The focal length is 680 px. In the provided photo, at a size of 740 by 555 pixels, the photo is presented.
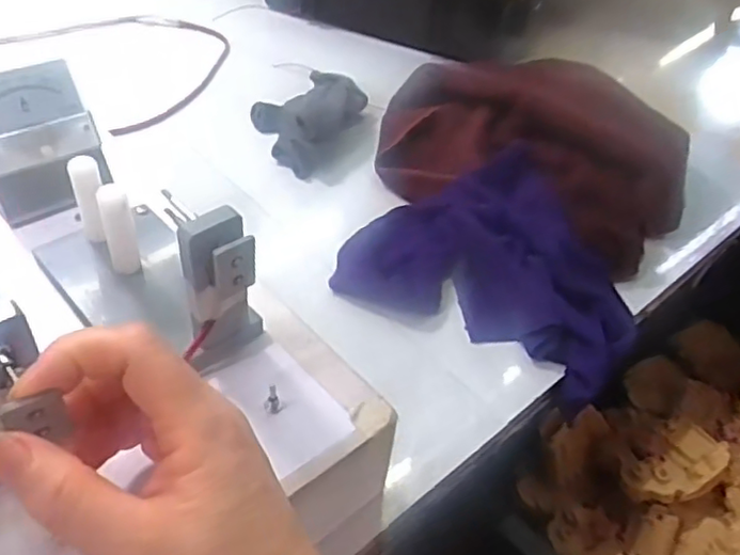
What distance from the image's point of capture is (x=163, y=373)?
233 millimetres

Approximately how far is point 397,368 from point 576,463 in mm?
334

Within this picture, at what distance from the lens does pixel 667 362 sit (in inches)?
33.25

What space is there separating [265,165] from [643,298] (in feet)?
1.059

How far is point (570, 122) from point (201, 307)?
1.350 ft

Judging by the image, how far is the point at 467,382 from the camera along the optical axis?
0.442 metres

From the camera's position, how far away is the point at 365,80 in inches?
27.94

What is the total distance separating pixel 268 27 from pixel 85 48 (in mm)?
198

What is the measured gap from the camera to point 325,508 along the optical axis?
1.059 ft

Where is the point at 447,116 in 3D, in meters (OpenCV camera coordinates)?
(0.071, -0.146, 0.618)

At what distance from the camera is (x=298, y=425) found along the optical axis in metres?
0.323

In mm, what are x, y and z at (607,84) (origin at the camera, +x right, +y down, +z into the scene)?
(215, -174, 616)

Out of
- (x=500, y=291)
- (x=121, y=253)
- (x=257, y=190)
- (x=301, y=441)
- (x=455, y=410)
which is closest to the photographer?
(x=301, y=441)

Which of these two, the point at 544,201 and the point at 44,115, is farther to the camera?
the point at 544,201

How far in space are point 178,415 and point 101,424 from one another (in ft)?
0.152

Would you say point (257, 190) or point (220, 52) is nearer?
point (257, 190)

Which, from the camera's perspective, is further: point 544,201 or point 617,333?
point 544,201

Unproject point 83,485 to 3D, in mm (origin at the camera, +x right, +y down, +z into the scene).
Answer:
(-92, 67, 219)

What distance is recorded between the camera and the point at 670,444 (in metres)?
0.649

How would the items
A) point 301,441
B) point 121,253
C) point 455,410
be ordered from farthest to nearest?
point 455,410
point 121,253
point 301,441

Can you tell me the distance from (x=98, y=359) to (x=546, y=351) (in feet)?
0.997

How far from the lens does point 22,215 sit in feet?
1.303

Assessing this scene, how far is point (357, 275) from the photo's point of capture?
0.484 meters
